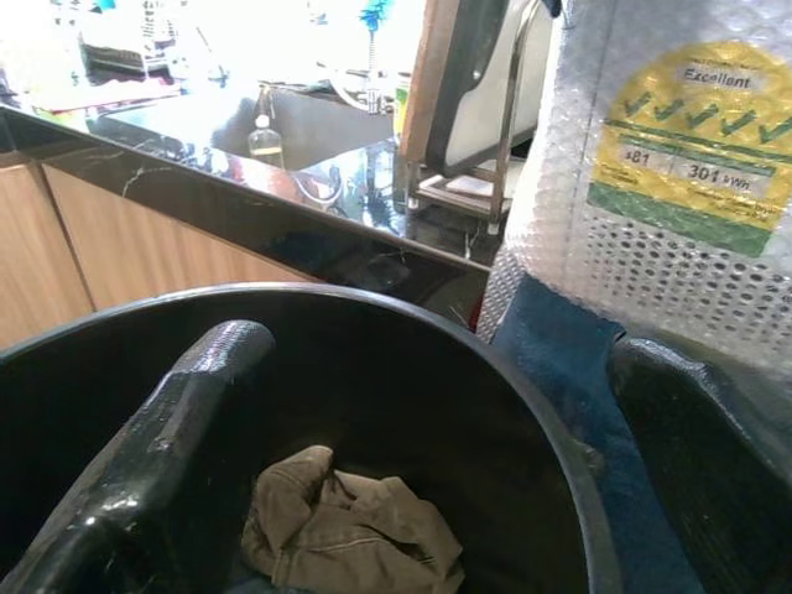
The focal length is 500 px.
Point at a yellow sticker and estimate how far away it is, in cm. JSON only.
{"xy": [694, 161], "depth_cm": 21.9}
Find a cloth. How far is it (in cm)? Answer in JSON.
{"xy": [328, 531], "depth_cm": 31.4}
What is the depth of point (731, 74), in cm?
19.6
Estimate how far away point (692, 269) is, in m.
0.245
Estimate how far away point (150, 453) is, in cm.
6.0
